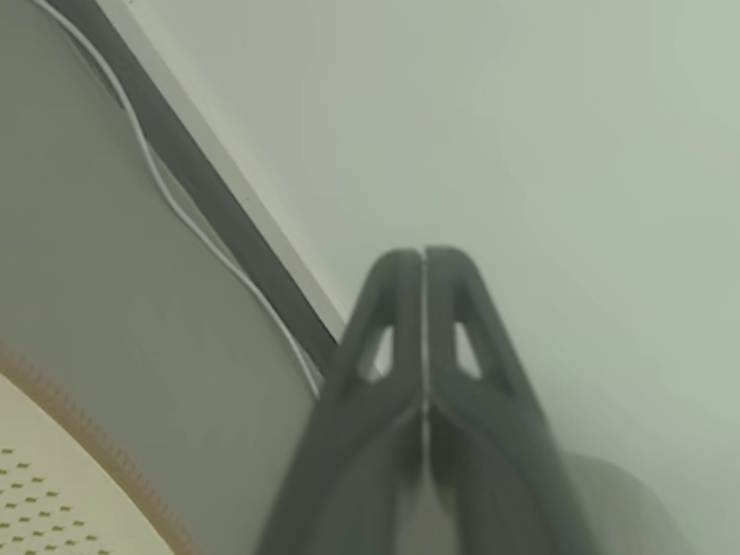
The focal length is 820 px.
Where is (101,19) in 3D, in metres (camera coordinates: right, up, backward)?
(-0.239, 0.233, -0.739)

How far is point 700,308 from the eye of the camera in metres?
0.78

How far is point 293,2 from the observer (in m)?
0.69

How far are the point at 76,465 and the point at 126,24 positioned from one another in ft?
1.39

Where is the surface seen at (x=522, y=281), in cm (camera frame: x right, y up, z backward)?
(15.5, -0.3, -81.9)

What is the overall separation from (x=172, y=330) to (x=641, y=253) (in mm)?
442

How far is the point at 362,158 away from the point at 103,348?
0.924 ft

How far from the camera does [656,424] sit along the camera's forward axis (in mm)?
897

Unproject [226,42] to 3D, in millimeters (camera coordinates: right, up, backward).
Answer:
(-126, 211, -731)

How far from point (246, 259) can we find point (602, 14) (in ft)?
1.47

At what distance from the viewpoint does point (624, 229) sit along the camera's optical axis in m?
0.75

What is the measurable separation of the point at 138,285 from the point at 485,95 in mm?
350

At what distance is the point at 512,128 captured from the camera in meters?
0.71

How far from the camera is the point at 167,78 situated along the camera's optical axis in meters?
0.76

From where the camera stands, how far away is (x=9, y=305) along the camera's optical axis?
2.078 ft

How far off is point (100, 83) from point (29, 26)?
80 mm

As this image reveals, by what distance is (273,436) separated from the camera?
2.818 feet

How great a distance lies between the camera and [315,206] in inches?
32.50
